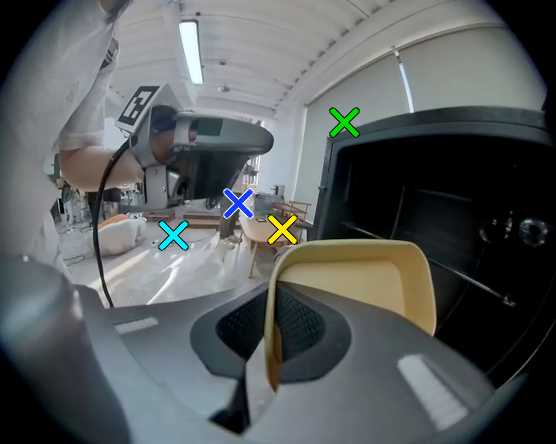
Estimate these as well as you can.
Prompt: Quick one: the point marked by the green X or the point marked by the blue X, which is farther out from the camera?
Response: the point marked by the blue X

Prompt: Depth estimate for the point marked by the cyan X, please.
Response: ~169 centimetres

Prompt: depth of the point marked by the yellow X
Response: ~146 centimetres

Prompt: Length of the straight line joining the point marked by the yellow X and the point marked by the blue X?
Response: ~74 centimetres

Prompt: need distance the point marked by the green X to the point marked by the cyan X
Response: ~278 centimetres

